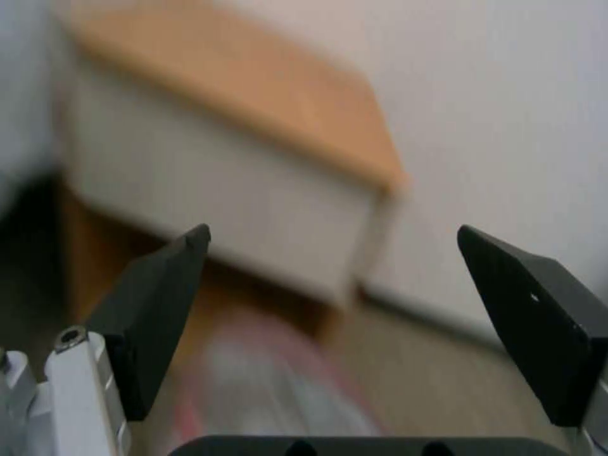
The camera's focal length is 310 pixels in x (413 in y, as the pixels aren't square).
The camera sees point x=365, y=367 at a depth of 75.6 cm.
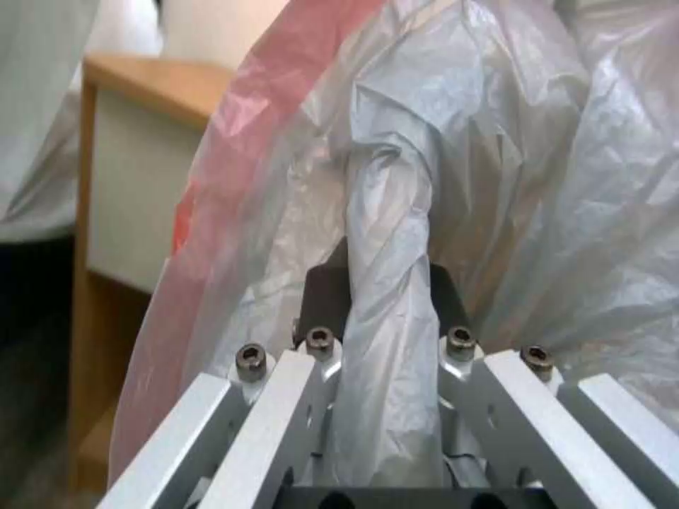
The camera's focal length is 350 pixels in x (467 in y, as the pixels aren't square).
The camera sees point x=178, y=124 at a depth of 31.5 cm.
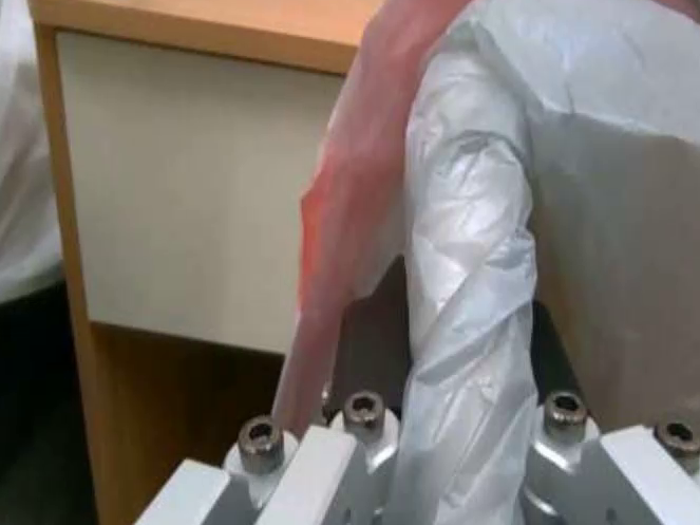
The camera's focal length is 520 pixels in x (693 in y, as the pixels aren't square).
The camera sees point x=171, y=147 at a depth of 31.4 cm.
